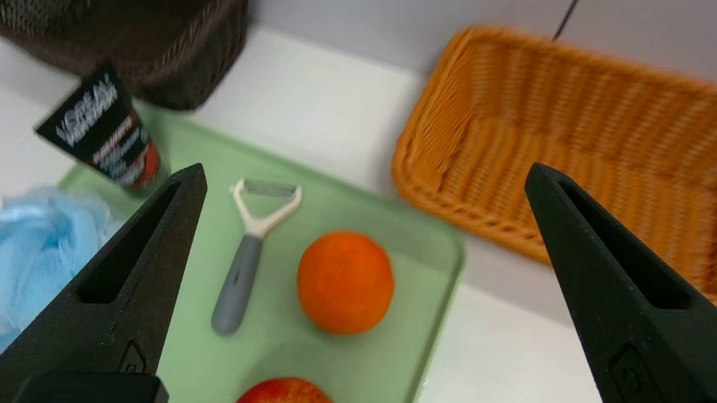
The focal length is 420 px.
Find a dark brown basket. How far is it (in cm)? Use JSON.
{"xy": [149, 16], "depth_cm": 52.3}
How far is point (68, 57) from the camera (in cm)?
36.8
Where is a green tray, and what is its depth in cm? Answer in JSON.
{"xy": [366, 367], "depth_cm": 31.9}
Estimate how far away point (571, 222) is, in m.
0.095
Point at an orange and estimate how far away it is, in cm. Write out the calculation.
Location: (346, 274)
Edge pixels: (345, 231), (345, 334)
Span in pixels = 334 - 231 = 103 px
Physical span ~ 7.1 cm
Depth = focal length * physical span / span in pixels = 420 * 7.1 / 103 = 29.0 cm
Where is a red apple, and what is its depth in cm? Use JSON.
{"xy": [289, 396], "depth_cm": 25.2}
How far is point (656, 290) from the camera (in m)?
0.078
